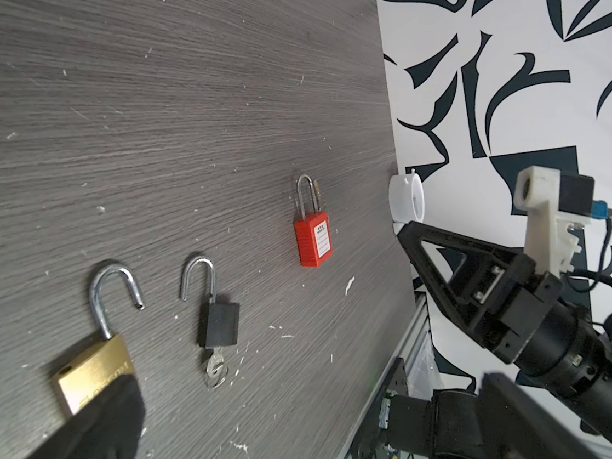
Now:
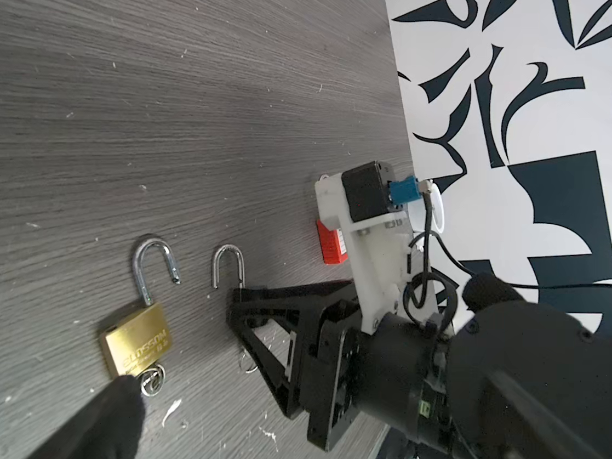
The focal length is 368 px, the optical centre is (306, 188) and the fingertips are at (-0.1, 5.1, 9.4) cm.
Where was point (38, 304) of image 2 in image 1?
out of view
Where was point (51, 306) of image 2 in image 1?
out of view
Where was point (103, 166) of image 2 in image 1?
[53, 190]
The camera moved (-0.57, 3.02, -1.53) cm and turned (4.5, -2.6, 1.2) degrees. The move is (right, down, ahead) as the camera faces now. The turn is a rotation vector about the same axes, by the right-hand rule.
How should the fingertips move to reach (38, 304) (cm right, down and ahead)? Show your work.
Same point in image 1: out of view, so can't triangulate
Estimated depth ~ 17.2 cm
Right of the camera ~ -12.6 cm
Down from the camera ~ 5.1 cm
From the fingertips = (right, down, depth) - fingertips = (-12.6, 5.1, 17.2) - (-0.1, 5.1, 9.4) = (-12.5, 0.0, 7.8) cm
Between the fingers? no
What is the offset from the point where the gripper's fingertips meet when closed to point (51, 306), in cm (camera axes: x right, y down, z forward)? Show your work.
Same point in image 1: out of view, so can't triangulate
Estimated depth ~ 17.7 cm
Right of the camera ~ -12.3 cm
Down from the camera ~ 5.4 cm
From the fingertips = (right, down, depth) - fingertips = (-12.3, 5.4, 17.7) - (-0.1, 5.1, 9.4) = (-12.2, 0.3, 8.3) cm
Between the fingers? no
